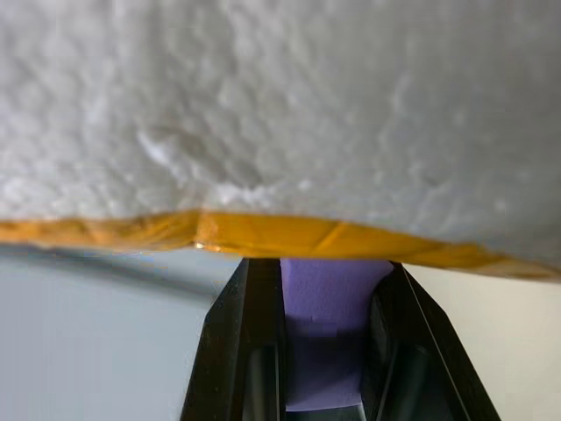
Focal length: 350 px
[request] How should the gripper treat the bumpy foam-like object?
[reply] Gently, without squeezing hard
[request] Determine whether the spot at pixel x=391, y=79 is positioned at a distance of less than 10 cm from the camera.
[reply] Yes
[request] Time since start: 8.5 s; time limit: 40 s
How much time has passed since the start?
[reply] 8.5 seconds have passed since the start.
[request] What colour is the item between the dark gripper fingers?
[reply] Purple
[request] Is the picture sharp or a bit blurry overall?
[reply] A bit blurry
